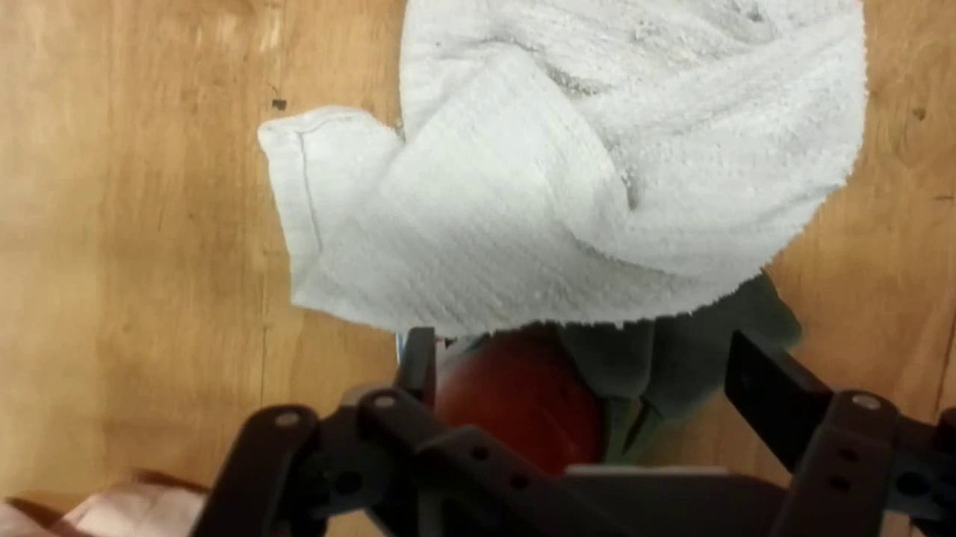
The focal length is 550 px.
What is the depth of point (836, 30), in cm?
17.6
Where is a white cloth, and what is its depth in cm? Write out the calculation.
Position in the image: (568, 187)
Edges: (269, 168), (851, 168)
Size in pixels = 851 - 269 = 582 px
True size: about 21.6 cm
Distance from the camera = focal length * true size / size in pixels = 550 * 21.6 / 582 = 20.4 cm
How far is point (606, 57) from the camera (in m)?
0.19
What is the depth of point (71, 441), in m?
0.26
